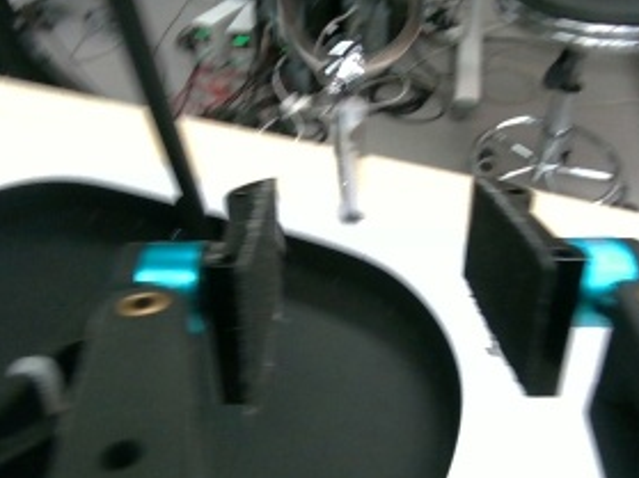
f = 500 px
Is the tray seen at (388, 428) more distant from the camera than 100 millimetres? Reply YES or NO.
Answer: YES
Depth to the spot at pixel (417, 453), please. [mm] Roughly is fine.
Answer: 198 millimetres
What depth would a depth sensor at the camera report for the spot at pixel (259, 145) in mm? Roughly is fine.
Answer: 369 millimetres
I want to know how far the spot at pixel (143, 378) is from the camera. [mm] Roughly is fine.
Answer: 61 millimetres
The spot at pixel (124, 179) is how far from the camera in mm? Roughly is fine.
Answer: 331 millimetres
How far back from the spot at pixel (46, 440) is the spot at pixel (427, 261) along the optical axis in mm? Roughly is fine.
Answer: 215 millimetres
